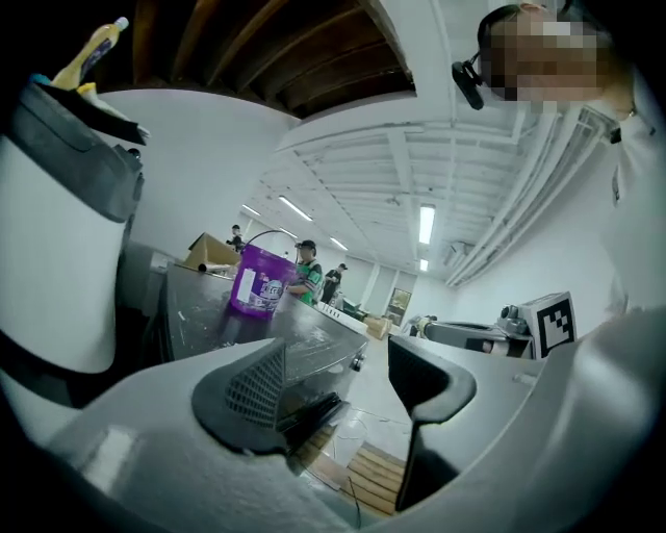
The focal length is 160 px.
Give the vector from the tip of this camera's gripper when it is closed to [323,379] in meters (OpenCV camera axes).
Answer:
(-0.032, 0.184, 0.163)

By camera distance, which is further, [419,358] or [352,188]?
[352,188]

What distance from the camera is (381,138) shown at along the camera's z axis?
1.453 metres

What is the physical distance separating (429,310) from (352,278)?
8.592ft

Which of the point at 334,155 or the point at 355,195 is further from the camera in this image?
the point at 355,195

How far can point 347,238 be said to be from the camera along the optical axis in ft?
15.981

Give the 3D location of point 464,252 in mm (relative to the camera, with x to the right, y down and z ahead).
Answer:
(2454, -176, 2498)

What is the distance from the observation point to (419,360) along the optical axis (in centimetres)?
7.3

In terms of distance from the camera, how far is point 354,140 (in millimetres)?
1601

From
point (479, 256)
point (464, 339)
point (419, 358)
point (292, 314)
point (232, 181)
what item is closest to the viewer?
point (419, 358)

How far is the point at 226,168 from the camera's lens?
3.512 ft

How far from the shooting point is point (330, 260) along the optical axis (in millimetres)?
5558

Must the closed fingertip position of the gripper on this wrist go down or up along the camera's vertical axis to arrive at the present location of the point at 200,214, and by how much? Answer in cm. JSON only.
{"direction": "up", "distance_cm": 43.9}

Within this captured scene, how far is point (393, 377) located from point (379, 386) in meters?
2.681

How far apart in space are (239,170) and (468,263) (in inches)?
153.47

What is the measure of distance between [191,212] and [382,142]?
2000 millimetres

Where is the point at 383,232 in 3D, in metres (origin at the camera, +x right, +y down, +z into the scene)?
(1.174, -0.711, 3.718)

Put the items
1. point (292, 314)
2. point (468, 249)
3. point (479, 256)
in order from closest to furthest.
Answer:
point (292, 314) < point (479, 256) < point (468, 249)

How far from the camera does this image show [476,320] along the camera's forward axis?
2.269m

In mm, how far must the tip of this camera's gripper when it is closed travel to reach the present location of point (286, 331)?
317

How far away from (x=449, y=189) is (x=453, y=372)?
78.55 inches

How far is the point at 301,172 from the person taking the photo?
8.510ft

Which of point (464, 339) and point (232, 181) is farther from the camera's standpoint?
point (232, 181)

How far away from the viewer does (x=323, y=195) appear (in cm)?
312.4

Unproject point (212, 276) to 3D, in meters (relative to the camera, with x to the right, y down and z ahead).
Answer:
(-0.454, 0.055, 0.497)

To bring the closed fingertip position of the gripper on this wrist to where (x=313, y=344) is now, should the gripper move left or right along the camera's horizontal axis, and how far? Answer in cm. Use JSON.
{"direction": "left", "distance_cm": 6.2}

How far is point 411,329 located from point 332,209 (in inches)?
141.79
